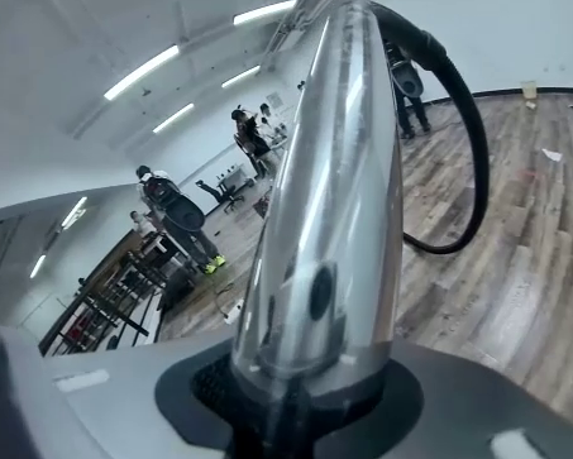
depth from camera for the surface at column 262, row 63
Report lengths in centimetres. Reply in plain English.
About 472 centimetres from the camera.
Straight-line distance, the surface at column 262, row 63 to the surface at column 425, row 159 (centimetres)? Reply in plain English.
It comes to 566 centimetres.
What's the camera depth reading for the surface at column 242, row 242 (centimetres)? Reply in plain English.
That's 268 centimetres.
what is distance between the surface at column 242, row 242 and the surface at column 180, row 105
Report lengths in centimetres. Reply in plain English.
The distance is about 470 centimetres.
